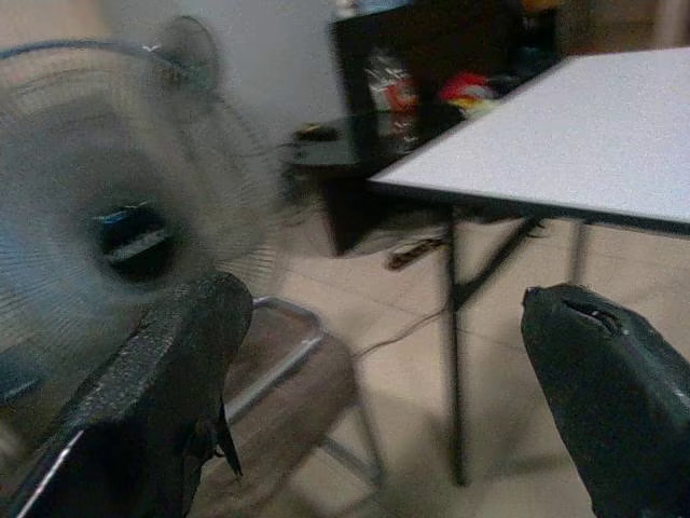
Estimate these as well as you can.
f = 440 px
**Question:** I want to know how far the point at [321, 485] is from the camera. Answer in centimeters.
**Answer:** approx. 91.9 centimeters

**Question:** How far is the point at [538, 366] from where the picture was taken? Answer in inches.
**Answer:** approx. 3.7 inches

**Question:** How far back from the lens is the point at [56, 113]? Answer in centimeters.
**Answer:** approx. 48.8 centimeters

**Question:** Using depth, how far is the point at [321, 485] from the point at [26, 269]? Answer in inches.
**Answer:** approx. 28.0 inches

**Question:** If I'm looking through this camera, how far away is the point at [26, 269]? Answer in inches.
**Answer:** approx. 17.9 inches

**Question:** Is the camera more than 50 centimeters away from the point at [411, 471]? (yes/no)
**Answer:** yes

